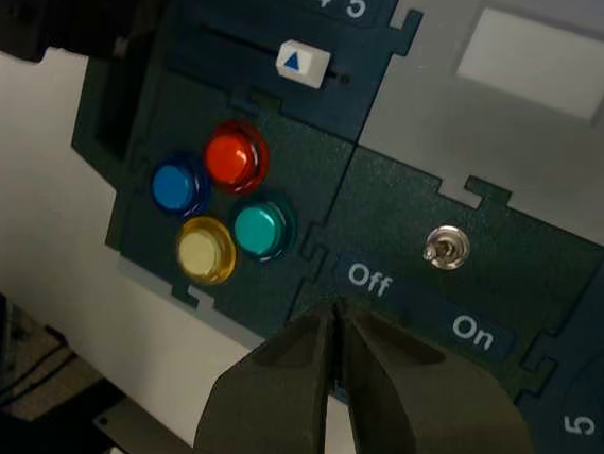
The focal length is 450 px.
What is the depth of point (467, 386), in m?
0.08
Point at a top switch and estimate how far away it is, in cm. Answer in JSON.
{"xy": [303, 62], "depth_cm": 17.3}
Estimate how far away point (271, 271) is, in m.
0.21
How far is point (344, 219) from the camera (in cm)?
19.1
